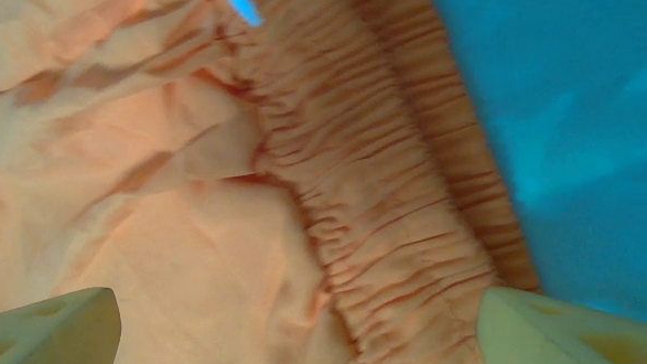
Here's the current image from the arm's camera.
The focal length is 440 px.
Required end-effector translation to the waistband at [385, 164], in cm? Tell me briefly.
The move is 2.3 centimetres right, 1.9 centimetres up and 3.1 centimetres forward.
